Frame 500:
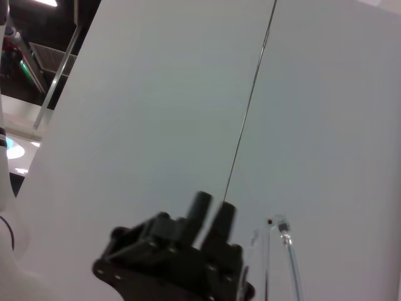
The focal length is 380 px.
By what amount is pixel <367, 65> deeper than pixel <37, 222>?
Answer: About 147 millimeters
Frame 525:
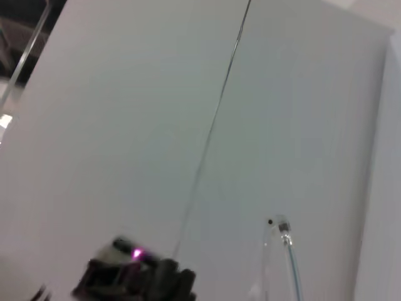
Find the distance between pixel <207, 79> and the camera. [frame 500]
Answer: About 856 millimeters
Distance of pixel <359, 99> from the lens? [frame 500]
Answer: About 871 millimeters
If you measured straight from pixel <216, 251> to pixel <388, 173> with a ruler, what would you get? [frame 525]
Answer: About 385 millimeters
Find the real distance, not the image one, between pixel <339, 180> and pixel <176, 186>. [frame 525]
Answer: About 355 millimeters
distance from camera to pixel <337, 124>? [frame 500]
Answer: About 849 millimeters
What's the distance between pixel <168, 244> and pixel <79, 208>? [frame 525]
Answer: About 180 millimeters
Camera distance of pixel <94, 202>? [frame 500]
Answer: About 767 millimeters
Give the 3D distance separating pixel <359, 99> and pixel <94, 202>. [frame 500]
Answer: About 623 millimeters
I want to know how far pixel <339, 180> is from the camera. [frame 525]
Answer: About 822 millimeters
